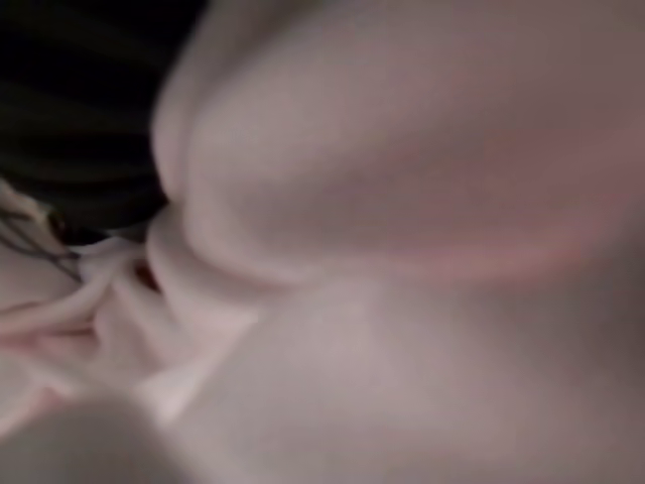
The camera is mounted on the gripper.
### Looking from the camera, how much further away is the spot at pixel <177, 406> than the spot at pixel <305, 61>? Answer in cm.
~2.6 cm

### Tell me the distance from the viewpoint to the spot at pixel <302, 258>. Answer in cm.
~9.2 cm

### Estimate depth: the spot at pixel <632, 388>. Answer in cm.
~6.9 cm

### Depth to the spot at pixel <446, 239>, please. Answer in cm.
~8.4 cm

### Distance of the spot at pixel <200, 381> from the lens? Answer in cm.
~10.0 cm

